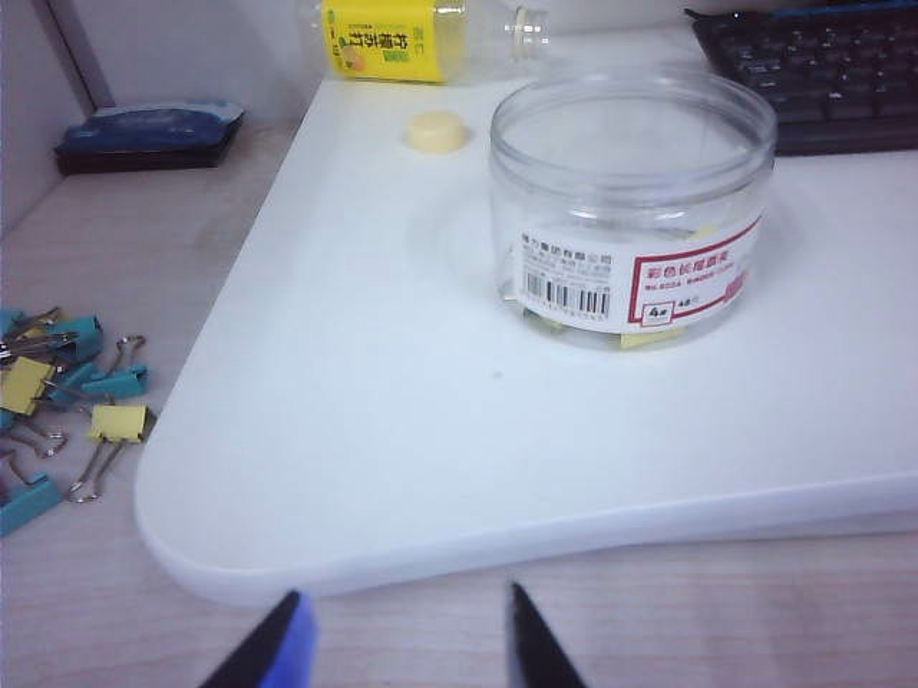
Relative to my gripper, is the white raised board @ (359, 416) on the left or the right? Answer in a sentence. With the gripper as reference, the white raised board @ (359, 416) sits to the left.
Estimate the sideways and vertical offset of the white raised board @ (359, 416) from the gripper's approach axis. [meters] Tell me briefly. Move the gripper 0.030m to the left and 0.049m down.
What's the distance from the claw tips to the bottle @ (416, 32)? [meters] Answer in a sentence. The gap from the gripper tips to the bottle @ (416, 32) is around 0.411m.
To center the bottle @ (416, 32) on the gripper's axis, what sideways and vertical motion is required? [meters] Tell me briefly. Move 0.030m to the left and 0.052m up.
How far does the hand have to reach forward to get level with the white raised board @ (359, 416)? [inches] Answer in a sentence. In the pointing direction, the distance still to close between the jaws and the white raised board @ (359, 416) is 4.6in.
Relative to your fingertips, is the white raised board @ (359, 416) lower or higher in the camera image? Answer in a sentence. The white raised board @ (359, 416) is higher in the camera image.
